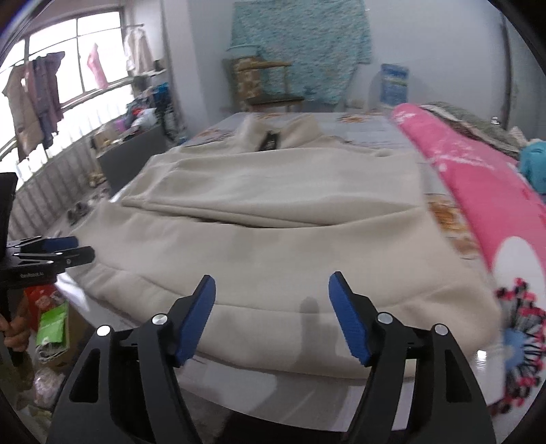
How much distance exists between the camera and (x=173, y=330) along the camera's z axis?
6.8cm

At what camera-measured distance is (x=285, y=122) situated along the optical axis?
553 millimetres

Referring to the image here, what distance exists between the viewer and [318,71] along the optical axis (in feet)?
5.018

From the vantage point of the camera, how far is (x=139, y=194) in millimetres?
285

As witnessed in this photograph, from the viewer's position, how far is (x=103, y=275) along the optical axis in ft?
0.547

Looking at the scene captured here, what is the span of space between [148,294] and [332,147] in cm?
34.4

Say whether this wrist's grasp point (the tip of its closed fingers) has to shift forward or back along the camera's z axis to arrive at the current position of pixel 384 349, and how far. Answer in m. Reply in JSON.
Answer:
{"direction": "back", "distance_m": 0.075}

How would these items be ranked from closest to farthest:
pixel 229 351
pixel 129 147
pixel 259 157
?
pixel 229 351 → pixel 259 157 → pixel 129 147

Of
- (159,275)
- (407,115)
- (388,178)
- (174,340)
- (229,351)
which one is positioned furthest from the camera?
(407,115)

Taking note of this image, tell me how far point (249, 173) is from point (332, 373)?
256mm

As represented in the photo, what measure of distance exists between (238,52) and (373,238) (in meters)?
2.051

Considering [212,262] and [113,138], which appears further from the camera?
[113,138]

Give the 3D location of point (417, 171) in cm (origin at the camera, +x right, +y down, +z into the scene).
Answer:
(19.7, -7.2, 22.4)

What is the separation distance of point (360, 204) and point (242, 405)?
19.2cm

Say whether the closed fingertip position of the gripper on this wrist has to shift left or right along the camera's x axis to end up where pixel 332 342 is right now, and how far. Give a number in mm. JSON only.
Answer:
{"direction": "right", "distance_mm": 39}

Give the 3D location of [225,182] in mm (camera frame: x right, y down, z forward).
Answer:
(-61, -59, 278)

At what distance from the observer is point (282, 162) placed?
299 mm

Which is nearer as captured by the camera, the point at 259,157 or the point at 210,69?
the point at 259,157

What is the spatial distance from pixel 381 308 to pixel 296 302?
62mm

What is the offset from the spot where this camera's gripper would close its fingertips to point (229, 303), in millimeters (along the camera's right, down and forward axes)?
(-33, 23, 22)

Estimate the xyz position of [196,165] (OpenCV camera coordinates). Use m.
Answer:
(-0.122, -0.099, 0.321)

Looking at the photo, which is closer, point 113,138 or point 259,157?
point 259,157

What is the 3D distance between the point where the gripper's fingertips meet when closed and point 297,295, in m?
0.033

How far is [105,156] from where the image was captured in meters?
1.093

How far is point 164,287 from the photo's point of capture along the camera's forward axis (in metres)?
0.159

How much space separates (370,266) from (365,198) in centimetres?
7.0

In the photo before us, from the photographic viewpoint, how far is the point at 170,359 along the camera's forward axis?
0.187 ft
